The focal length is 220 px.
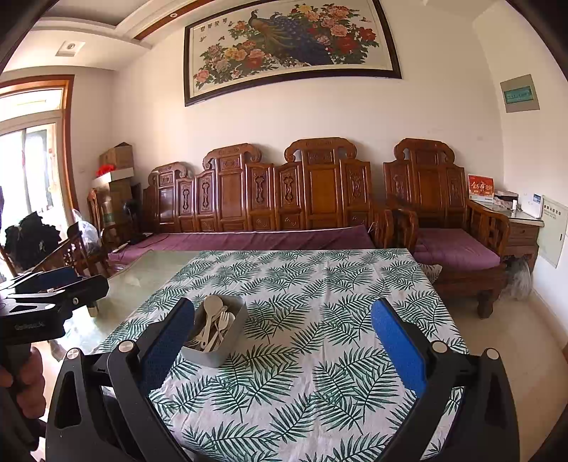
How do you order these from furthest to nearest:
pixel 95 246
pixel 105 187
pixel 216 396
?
pixel 105 187 → pixel 95 246 → pixel 216 396

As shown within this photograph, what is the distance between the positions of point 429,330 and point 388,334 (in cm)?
46.9

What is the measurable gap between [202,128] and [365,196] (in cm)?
141.8

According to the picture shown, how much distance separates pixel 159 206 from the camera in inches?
72.79

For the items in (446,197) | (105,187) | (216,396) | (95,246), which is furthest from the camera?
(105,187)

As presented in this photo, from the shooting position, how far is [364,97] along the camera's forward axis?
1.258m

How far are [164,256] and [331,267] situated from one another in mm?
834

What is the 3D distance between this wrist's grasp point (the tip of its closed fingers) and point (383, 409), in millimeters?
337

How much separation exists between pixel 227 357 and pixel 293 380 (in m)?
0.157

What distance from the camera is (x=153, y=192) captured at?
184.3 centimetres

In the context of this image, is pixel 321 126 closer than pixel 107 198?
Yes

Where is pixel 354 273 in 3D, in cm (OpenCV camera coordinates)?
(24.3, 11.5, 71.4)

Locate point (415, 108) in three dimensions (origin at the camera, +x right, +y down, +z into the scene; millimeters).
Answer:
(981, -969, 1179)

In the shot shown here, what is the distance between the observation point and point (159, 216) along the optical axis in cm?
186.0

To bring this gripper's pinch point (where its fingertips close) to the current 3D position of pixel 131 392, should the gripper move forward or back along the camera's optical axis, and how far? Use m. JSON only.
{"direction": "back", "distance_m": 0.083}

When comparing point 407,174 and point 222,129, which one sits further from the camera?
point 222,129

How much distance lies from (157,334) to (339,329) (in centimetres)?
47.8

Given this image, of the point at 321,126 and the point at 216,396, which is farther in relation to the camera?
the point at 321,126

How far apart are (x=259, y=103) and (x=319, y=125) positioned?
0.497 m

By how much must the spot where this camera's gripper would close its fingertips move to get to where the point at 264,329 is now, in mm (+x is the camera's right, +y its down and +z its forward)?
(-46, 186, 381)

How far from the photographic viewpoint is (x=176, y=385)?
341 millimetres

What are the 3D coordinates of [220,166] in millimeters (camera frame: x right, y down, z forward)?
(-498, -589, 1635)

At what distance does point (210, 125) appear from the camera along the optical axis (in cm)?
157.6

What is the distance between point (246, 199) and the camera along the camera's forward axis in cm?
162.3

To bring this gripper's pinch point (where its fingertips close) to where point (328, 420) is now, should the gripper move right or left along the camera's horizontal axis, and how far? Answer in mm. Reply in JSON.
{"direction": "right", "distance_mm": 76}

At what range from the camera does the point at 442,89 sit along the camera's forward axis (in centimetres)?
104.3

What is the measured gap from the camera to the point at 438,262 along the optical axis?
85.6cm
